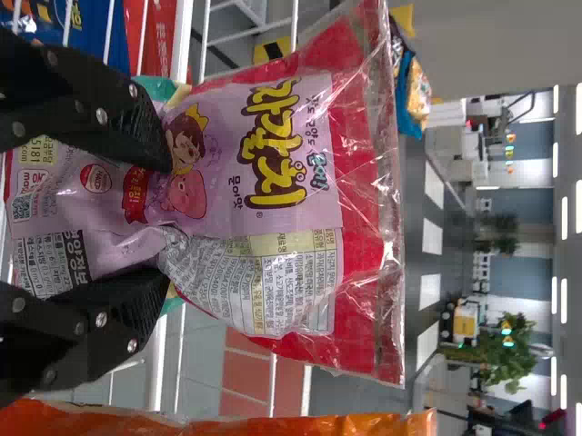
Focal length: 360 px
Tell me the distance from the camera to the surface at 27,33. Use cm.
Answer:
Approx. 22.8 cm.
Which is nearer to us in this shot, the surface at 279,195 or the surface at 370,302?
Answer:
The surface at 279,195.
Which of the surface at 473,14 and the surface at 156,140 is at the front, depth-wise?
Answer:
The surface at 156,140.
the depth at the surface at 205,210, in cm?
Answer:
Approx. 13.9 cm.
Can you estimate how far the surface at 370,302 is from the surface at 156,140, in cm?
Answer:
Approx. 11.0 cm.
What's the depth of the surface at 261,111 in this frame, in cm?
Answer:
Approx. 13.5 cm.
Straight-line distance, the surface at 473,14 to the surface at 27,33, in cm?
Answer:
Approx. 153.9 cm.
